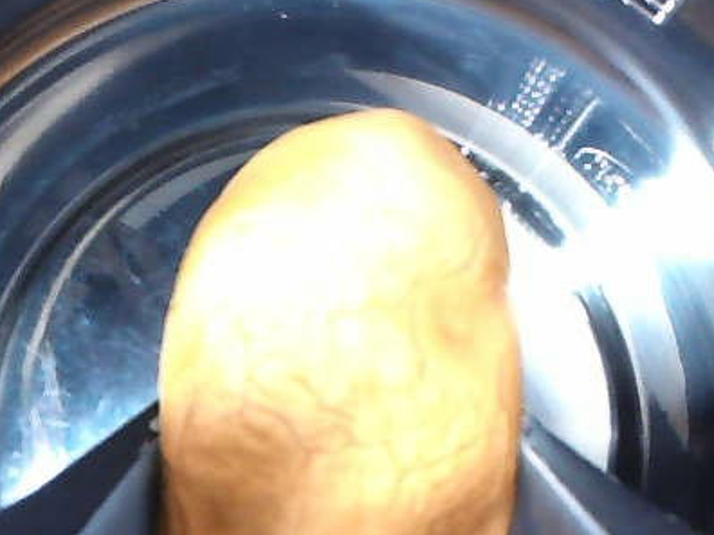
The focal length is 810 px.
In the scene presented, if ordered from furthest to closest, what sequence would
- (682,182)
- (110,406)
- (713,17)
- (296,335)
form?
(110,406)
(682,182)
(713,17)
(296,335)

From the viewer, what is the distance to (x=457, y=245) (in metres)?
0.100

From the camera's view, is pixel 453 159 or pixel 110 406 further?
pixel 110 406

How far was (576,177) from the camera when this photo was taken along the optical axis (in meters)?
0.160

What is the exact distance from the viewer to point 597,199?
159 mm

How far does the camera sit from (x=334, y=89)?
164 mm

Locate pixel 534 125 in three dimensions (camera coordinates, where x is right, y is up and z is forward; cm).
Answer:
(3.5, 2.8, 15.9)

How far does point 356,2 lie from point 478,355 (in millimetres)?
78

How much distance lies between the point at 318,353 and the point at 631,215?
8.8cm

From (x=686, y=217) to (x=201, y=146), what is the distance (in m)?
0.096

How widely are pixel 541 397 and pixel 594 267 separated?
0.095ft

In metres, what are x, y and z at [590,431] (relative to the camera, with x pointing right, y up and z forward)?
(0.047, -0.033, 0.166)

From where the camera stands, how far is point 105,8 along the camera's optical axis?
143 millimetres

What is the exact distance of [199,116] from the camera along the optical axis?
0.547 feet

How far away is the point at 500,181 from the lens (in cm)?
16.5

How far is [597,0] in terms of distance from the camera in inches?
5.21

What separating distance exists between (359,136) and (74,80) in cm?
7.3

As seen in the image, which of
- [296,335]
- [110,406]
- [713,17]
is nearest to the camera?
[296,335]

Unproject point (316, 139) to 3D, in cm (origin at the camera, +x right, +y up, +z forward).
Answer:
(-0.5, 1.7, 10.8)

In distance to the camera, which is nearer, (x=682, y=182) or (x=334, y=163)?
(x=334, y=163)

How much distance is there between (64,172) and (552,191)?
99 millimetres

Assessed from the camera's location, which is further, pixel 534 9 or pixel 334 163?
pixel 534 9

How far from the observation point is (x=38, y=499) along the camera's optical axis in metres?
0.094
